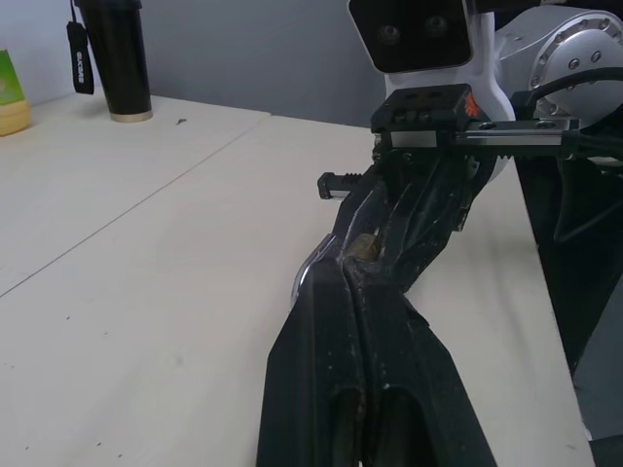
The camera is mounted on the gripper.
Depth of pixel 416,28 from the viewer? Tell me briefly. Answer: In camera coordinates, pixel 416,28 has a depth of 137 mm.
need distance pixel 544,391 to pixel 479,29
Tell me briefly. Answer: Straight-line distance, pixel 544,391 to pixel 479,29: 194 mm.
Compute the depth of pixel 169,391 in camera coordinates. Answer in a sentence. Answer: In this image, the depth of pixel 169,391 is roughly 207 mm.
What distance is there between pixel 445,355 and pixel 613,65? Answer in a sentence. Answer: In the real scene, pixel 445,355 and pixel 613,65 are separated by 215 mm, point to point.
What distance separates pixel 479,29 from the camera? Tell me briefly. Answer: Judging by eye, pixel 479,29 is 140 mm from the camera.
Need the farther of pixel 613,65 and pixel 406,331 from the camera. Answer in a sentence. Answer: Between pixel 613,65 and pixel 406,331, the greater distance from the camera belongs to pixel 613,65.
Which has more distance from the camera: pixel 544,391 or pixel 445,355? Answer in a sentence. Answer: Between pixel 445,355 and pixel 544,391, the object deeper in the scene is pixel 544,391.
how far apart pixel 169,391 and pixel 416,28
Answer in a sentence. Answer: A straight line from pixel 169,391 to pixel 416,28 would be 208 mm long.
